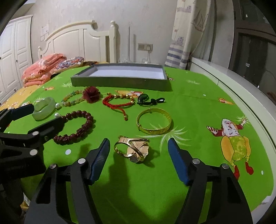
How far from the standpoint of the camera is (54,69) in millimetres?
806

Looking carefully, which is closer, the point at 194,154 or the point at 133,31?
the point at 194,154

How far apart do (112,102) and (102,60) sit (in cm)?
123.3

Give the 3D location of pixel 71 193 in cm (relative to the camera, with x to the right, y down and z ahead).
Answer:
(-7.9, 9.3, 7.8)

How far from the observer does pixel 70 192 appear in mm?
79

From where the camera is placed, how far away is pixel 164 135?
15.6 centimetres

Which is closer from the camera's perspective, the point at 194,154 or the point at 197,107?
the point at 194,154

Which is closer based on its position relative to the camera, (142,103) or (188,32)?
(142,103)

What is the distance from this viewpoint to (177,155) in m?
0.086

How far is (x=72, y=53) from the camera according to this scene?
111.0cm

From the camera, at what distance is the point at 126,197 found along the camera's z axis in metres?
0.087

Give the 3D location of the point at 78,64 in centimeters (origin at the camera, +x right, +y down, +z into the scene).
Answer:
(-61.6, -50.6, 88.0)

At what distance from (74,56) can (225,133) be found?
168.7 centimetres

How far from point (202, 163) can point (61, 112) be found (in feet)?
0.846

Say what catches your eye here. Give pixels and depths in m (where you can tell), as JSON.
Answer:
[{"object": "engraved gold bangle", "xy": [154, 123]}, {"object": "rose-gold folded-metal ornament ring", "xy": [132, 149]}, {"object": "red braided cord bracelet", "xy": [118, 102]}, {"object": "white floor", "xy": [129, 72], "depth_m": 0.382}, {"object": "bright green patterned bedspread", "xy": [198, 107], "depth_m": 0.218}]

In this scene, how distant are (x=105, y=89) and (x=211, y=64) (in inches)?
24.40

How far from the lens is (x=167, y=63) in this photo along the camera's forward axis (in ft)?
2.983

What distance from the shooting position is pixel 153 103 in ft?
0.713
